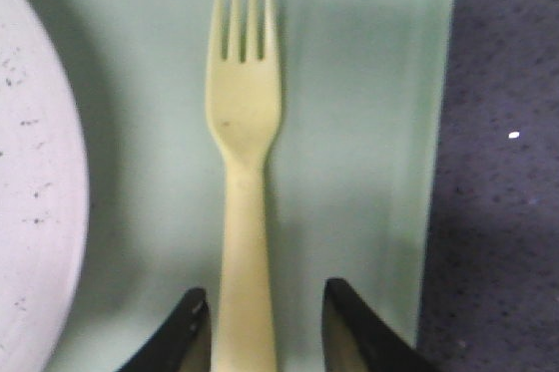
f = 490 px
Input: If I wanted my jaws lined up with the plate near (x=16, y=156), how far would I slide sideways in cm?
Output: 8.2 centimeters left
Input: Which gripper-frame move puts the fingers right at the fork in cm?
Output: 1.0 centimeters left, then 4.9 centimeters up, then 6.8 centimeters forward
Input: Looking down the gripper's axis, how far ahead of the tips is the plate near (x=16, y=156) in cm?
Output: 5.3 centimeters
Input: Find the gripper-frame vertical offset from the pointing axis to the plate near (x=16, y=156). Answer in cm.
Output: 2.5 centimeters up
